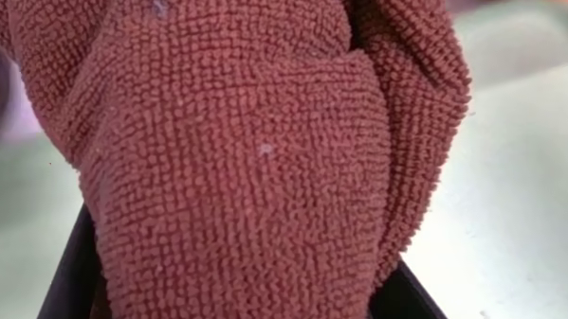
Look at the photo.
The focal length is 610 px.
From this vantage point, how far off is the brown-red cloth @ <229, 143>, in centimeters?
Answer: 7.0 cm
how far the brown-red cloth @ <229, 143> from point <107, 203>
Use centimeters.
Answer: 1.7 cm
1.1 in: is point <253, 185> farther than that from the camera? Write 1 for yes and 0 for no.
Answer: 1
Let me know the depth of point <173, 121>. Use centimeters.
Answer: 7.0 cm
